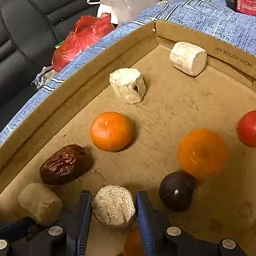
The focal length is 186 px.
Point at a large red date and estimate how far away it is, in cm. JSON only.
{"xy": [65, 164], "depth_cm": 14.0}
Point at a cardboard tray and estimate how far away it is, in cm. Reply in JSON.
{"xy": [66, 84], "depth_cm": 16.6}
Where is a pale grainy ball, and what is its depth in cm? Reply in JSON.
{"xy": [113, 208], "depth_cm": 11.0}
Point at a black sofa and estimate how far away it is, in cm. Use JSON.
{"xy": [0, 39], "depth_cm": 66.4}
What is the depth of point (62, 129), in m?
0.186
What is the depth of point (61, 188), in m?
0.155
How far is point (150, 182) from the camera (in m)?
0.138
